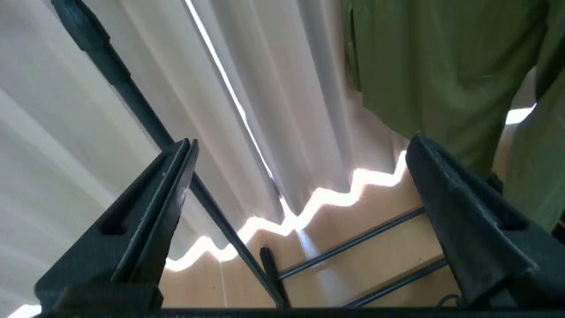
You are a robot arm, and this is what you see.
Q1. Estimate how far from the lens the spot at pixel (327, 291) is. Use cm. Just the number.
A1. 72.9

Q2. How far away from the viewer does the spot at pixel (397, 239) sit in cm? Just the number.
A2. 77.2

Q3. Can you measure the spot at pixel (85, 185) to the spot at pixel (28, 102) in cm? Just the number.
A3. 19.5

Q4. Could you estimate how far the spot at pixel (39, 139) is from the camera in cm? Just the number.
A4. 51.3

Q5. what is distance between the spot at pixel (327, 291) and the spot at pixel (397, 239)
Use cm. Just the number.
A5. 23.4

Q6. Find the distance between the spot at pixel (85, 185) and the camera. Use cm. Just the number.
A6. 59.6

